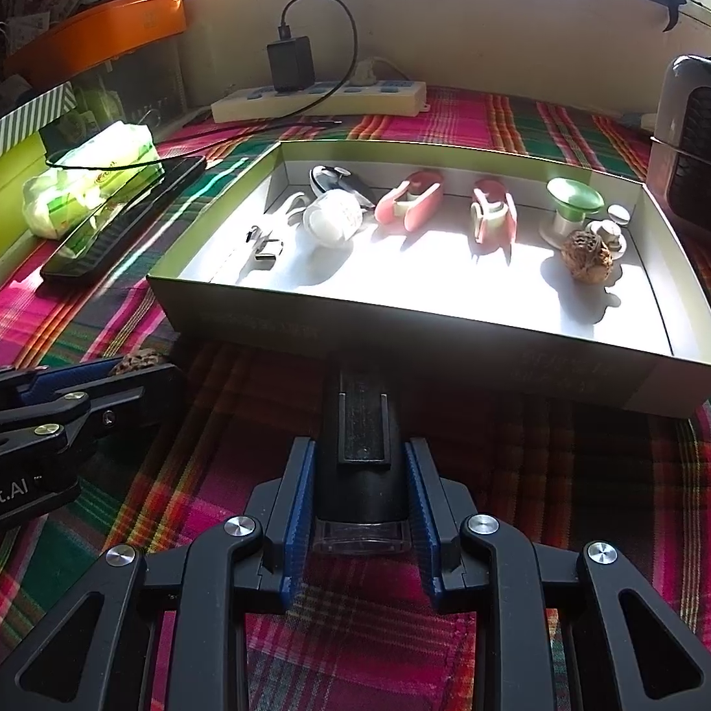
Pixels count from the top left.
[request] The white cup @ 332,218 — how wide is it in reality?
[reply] Just about 3.2 centimetres.
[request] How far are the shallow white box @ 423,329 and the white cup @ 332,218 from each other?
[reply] They're about 9.5 centimetres apart.
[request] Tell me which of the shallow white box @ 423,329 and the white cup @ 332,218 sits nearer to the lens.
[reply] The shallow white box, I think.
